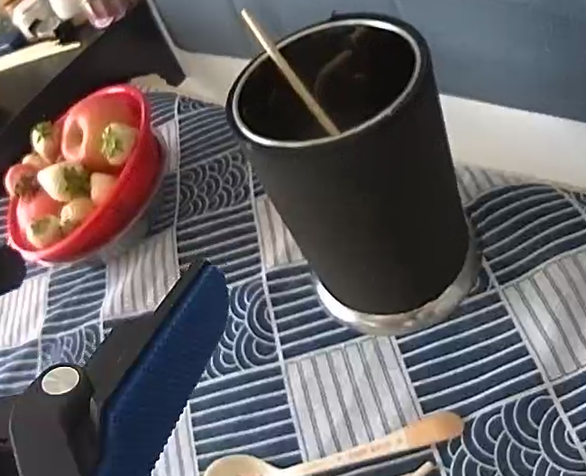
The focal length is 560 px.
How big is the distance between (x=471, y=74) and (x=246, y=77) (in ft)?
0.685

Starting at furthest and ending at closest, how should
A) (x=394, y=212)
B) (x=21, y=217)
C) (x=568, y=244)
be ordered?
(x=21, y=217), (x=568, y=244), (x=394, y=212)

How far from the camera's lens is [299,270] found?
1.320 ft

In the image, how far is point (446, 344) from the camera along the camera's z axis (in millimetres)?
327

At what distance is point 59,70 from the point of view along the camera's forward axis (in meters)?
0.616

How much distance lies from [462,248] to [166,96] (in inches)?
15.75

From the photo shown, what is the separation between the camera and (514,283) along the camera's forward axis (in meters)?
0.332

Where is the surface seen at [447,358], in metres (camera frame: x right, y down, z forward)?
(0.089, 0.075, 0.322)

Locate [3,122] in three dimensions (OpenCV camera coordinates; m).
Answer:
(-0.356, -0.114, 0.595)

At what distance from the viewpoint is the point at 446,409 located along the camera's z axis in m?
0.303

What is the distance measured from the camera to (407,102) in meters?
0.233

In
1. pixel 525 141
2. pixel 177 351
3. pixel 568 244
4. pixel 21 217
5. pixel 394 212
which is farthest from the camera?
pixel 21 217

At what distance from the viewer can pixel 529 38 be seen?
33.8 centimetres

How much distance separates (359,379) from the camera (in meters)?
0.336

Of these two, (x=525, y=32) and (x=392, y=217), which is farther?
(x=525, y=32)

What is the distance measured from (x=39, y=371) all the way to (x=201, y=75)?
0.425 m

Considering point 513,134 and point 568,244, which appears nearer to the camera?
point 568,244

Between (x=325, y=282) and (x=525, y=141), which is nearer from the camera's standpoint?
(x=325, y=282)

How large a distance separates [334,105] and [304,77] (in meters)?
0.025

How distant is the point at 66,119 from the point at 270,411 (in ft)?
0.953

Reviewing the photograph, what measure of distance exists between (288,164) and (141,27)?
51.7 centimetres

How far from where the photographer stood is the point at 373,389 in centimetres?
32.9

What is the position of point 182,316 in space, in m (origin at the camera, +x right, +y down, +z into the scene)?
(-0.021, 0.016, 0.105)
